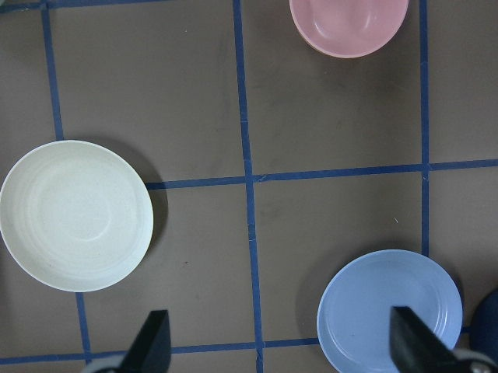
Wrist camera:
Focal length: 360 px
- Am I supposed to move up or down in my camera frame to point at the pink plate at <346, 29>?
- Per the wrist feed, pointing the jaws at the pink plate at <346, 29> needs a move up.
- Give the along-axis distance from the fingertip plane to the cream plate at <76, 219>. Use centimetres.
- Looking down the gripper's axis, the fingertips are behind the cream plate at <76, 219> by 32.7 cm.
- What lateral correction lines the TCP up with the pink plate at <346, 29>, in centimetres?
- Seen from the wrist camera, the pink plate at <346, 29> is offset from the fingertips by 10.9 cm to the right.
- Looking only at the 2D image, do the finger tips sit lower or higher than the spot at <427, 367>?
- The finger tips are higher in the 2D image.
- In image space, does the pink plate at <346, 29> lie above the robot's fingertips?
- Yes.
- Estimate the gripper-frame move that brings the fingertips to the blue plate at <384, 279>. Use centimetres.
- The fingertips will meet the blue plate at <384, 279> after a gripper-frame move of 17.4 cm to the right, 10.4 cm down and 33.4 cm forward.
